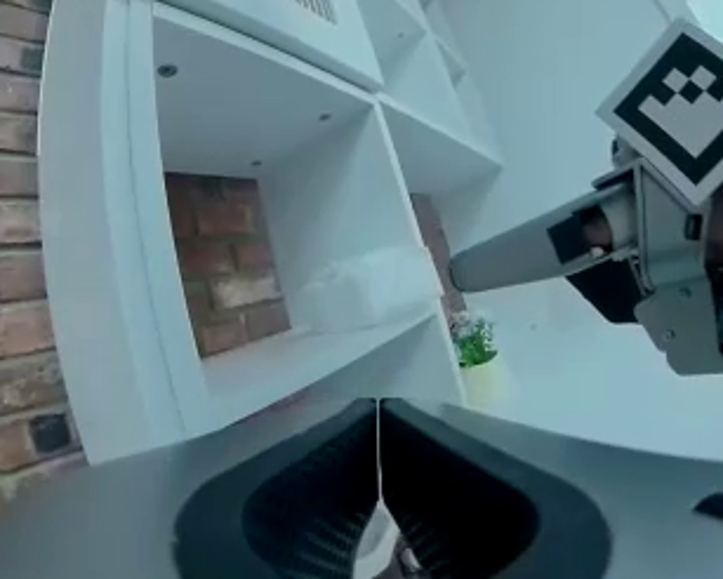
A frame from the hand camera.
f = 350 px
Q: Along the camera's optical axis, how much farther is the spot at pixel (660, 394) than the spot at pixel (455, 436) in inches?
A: 28.9 in.
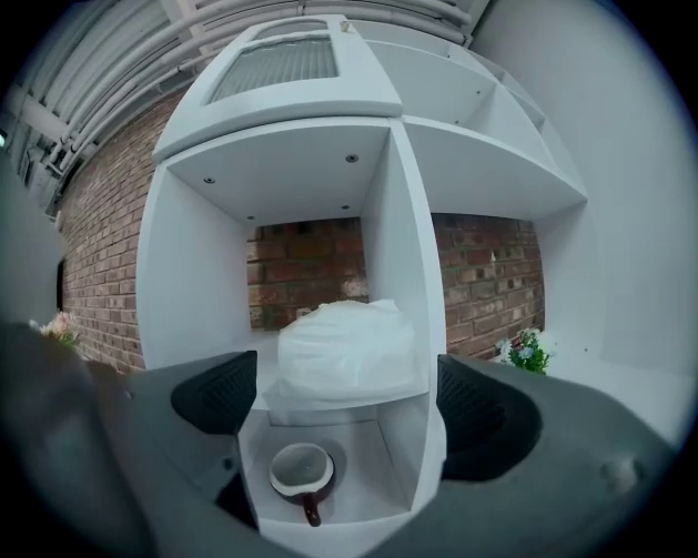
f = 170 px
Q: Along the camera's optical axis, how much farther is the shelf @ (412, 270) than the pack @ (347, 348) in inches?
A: 1.1 in.
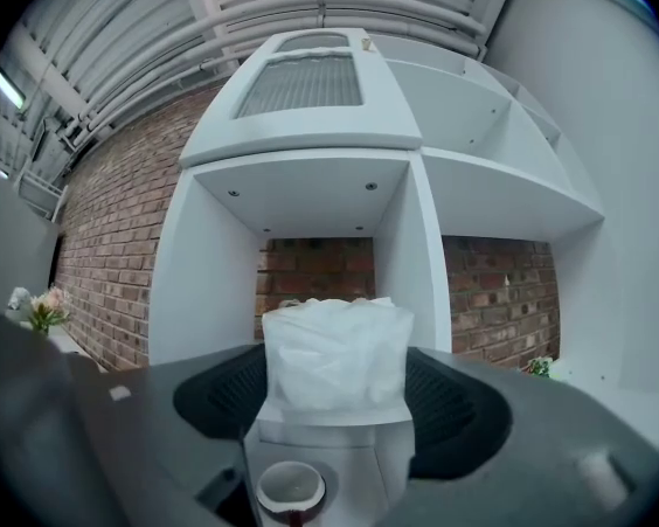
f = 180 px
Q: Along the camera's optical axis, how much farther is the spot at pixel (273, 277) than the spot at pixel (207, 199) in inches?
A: 10.0 in.
